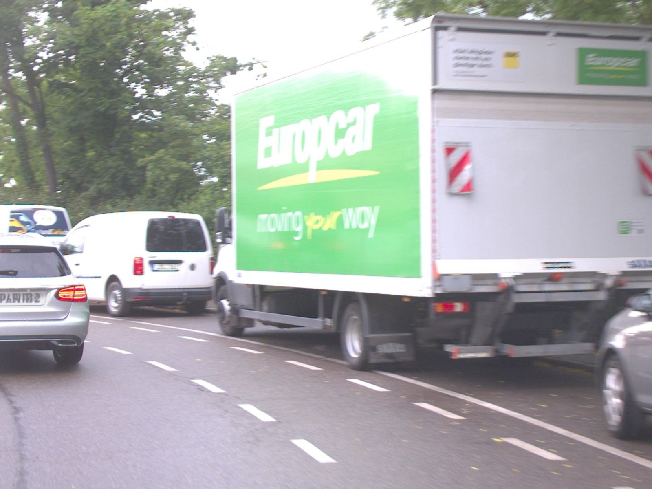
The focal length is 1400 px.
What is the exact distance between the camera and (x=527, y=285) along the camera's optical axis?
42.2ft

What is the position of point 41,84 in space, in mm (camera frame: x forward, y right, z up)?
(40778, -8289, 4654)

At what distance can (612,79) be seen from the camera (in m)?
13.2

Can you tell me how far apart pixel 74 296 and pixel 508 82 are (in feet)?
15.8

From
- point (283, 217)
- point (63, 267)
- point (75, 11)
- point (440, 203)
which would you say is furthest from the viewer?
point (75, 11)

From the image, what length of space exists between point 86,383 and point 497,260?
4.23 meters

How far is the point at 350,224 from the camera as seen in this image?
581 inches

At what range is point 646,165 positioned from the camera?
13292 millimetres

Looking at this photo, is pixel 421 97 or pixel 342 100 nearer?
pixel 421 97

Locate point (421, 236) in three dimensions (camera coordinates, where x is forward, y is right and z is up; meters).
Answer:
(13.03, 0.89, 0.08)

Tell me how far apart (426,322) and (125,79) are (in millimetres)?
18988

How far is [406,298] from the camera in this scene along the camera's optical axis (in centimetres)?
1427

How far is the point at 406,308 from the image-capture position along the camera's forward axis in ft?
48.2

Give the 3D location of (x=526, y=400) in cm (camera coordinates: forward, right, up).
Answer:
(1256, 180, -140)

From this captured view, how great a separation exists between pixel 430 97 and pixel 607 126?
5.74 ft

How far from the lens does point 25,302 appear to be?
13.9m

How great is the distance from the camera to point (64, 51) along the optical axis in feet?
109

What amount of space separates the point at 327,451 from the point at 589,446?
6.10 ft

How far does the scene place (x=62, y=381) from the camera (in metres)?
13.9

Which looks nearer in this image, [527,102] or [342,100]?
[527,102]

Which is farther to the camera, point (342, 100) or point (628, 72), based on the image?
point (342, 100)

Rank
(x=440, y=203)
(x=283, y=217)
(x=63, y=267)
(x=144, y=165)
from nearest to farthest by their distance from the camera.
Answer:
(x=440, y=203)
(x=63, y=267)
(x=283, y=217)
(x=144, y=165)

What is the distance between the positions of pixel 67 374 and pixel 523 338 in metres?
4.75
